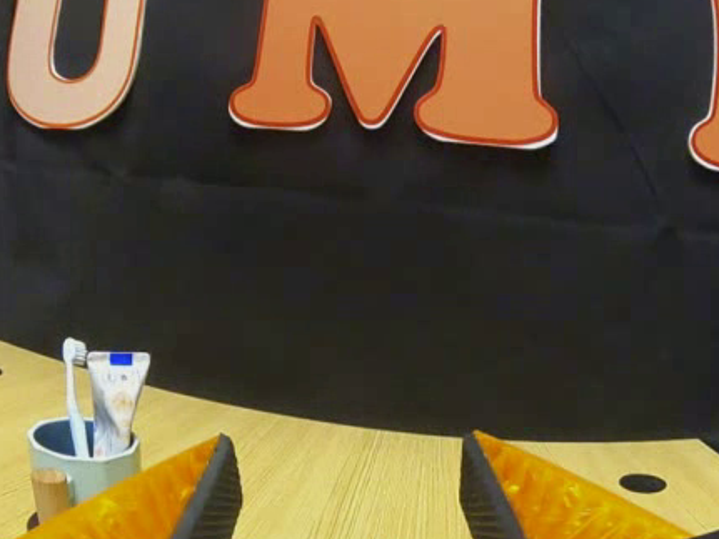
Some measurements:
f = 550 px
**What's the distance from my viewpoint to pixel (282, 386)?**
Close to 24.7in.

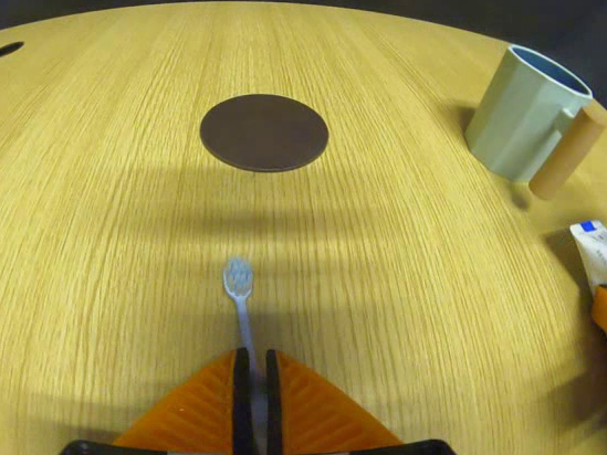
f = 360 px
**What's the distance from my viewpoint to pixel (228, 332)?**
Close to 6.0in.

